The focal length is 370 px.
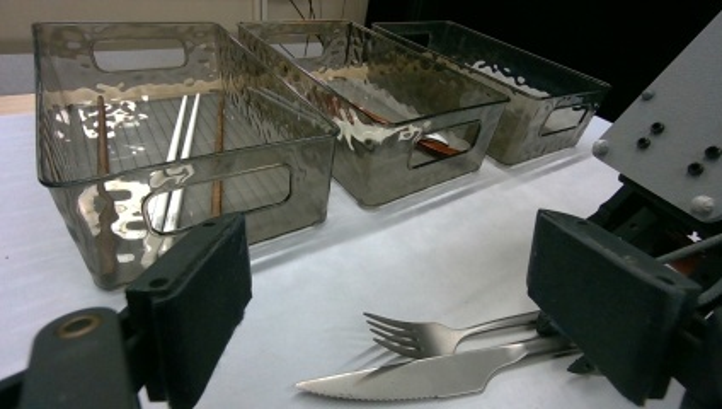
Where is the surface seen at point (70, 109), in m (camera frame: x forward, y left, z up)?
(0.351, 0.278, 0.091)

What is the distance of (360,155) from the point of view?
28.0 centimetres

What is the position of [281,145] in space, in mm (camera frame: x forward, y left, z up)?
(215, 46, 34)

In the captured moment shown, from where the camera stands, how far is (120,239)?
0.193 metres

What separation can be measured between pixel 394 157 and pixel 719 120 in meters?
0.179

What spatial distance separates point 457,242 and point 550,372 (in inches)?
4.19

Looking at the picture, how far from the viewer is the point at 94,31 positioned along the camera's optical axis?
339 millimetres

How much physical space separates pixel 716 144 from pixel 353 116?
0.644 feet

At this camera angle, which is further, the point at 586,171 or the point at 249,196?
the point at 586,171

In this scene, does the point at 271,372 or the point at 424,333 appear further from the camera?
the point at 424,333

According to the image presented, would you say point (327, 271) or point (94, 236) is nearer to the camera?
point (94, 236)

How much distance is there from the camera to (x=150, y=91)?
0.390m

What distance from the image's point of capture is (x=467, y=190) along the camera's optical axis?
34.5cm

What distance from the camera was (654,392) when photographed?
0.067 m

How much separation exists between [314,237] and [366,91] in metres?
0.292

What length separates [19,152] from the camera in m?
0.295

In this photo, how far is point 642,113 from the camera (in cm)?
15.2
